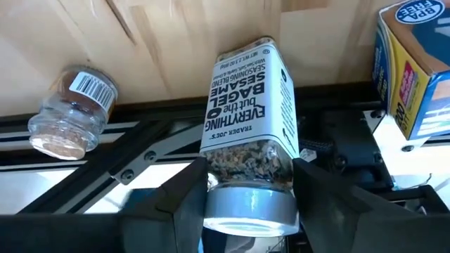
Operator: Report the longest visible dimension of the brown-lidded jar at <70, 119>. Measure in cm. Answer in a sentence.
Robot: A ruler laid along the brown-lidded jar at <70, 119> would read about 6.5 cm.
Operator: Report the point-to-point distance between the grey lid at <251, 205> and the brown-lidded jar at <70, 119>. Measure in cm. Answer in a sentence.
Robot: The estimated distance from the brown-lidded jar at <70, 119> to the grey lid at <251, 205> is 12.6 cm.
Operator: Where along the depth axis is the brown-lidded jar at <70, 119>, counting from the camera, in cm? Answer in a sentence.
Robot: The brown-lidded jar at <70, 119> lies at roughly 14.1 cm from the camera.
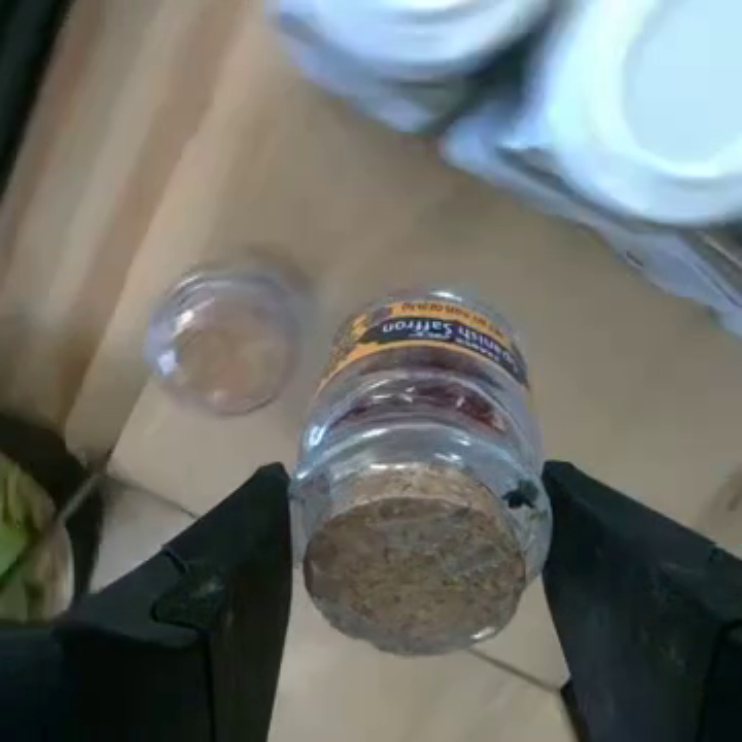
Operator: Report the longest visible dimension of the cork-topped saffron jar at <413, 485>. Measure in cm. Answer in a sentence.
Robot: A ruler laid along the cork-topped saffron jar at <413, 485> would read about 5.7 cm.
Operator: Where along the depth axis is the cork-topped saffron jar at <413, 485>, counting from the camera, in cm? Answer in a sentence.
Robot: The cork-topped saffron jar at <413, 485> lies at roughly 8.3 cm from the camera.
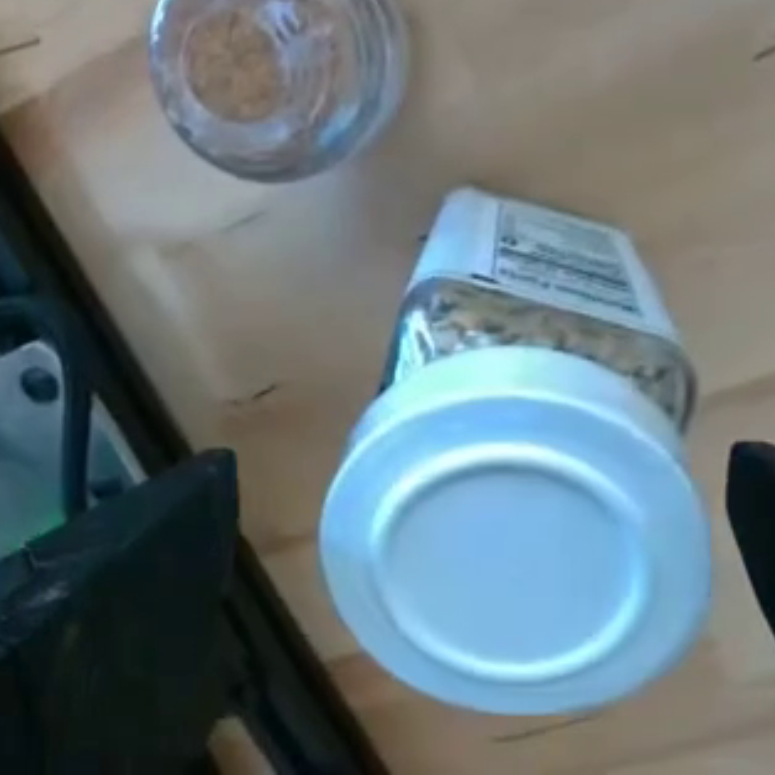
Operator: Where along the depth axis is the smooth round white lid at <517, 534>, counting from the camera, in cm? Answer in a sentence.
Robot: The smooth round white lid at <517, 534> lies at roughly 8.3 cm from the camera.
